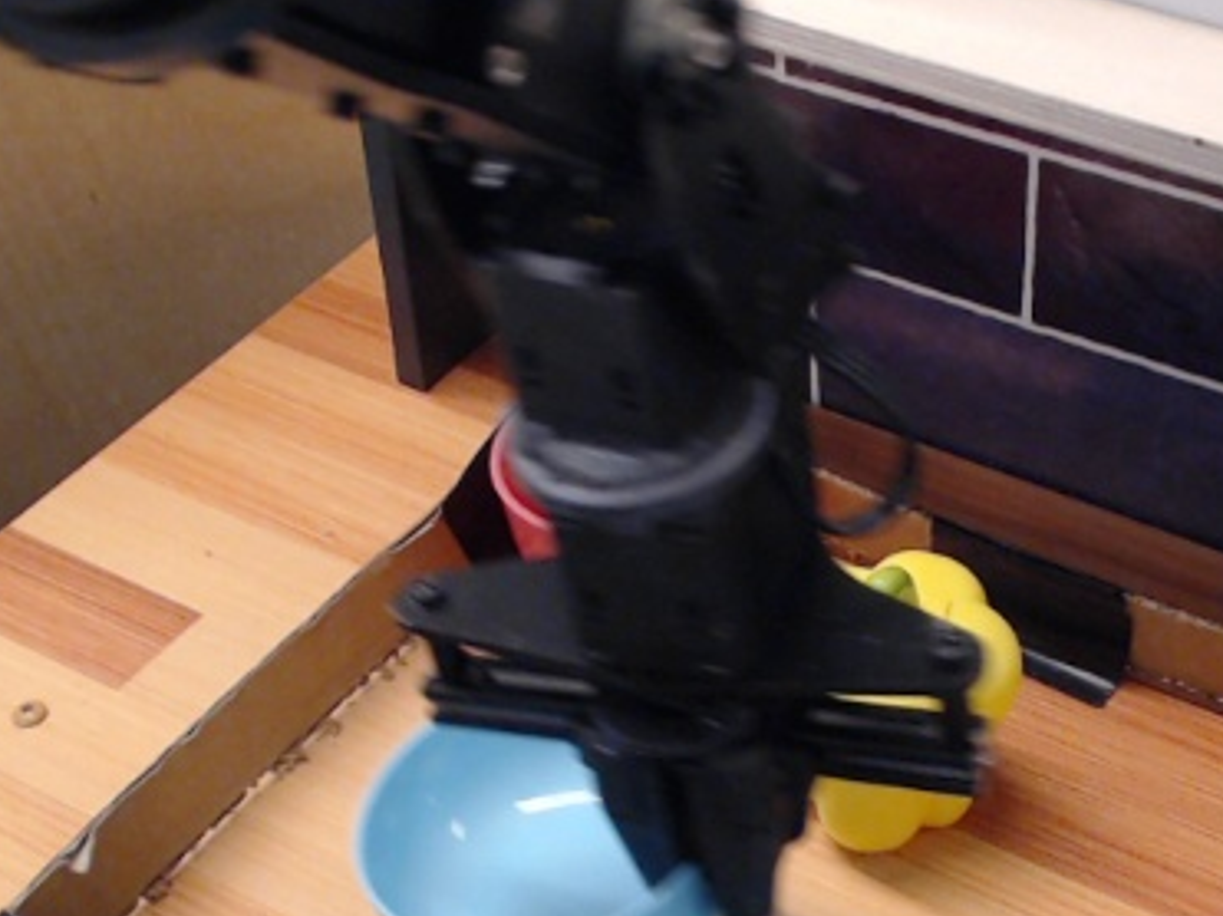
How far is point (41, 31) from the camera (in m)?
0.185
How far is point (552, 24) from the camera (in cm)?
22.8
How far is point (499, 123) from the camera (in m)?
0.226
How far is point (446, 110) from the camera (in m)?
0.224
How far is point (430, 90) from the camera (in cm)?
21.4
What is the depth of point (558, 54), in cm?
23.1
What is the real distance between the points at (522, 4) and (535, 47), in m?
0.005
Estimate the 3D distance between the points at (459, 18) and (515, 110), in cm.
1.3
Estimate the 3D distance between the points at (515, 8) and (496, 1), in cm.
0.4
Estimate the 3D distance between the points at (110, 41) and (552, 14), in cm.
5.9
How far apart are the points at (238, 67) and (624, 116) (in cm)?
4.6
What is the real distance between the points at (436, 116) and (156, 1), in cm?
5.7
